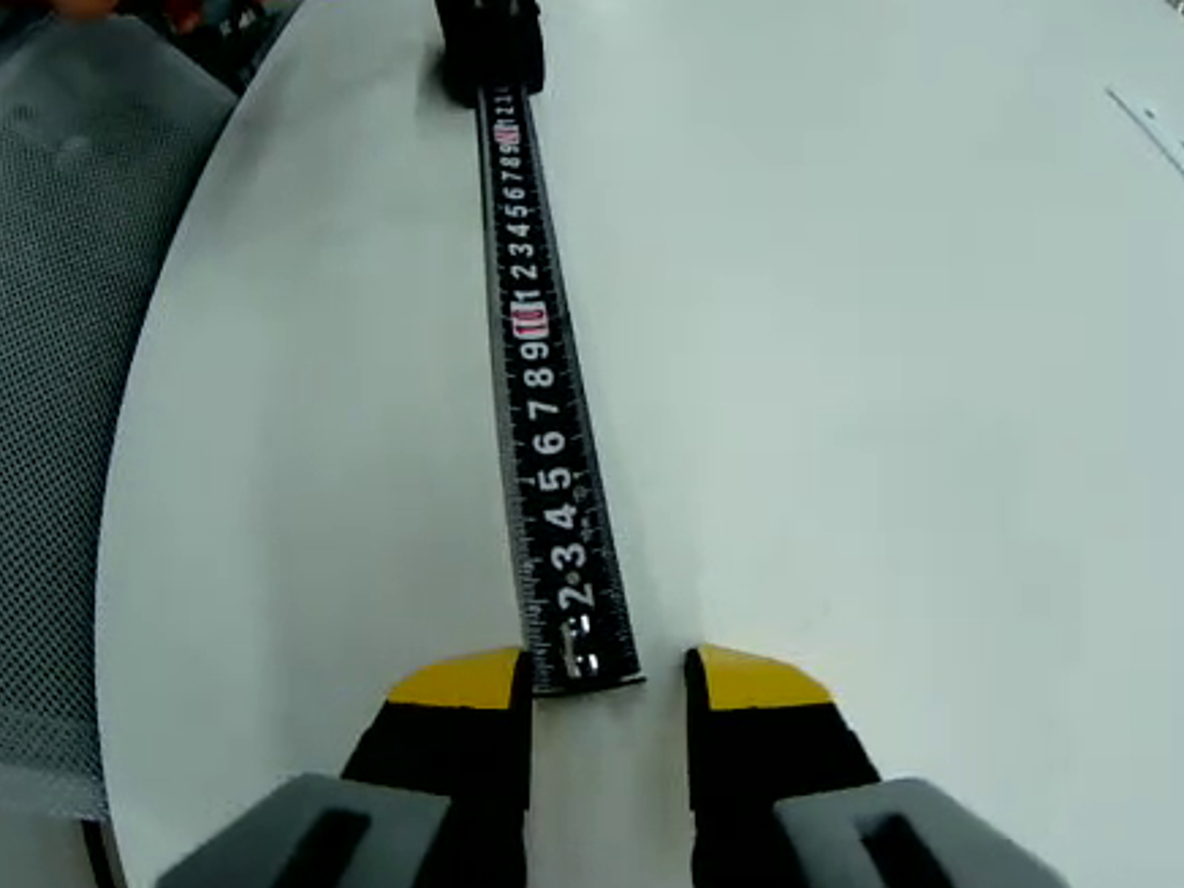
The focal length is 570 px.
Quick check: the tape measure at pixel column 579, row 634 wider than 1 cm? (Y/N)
Y.
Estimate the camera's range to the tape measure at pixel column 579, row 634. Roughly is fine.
0.12 m.
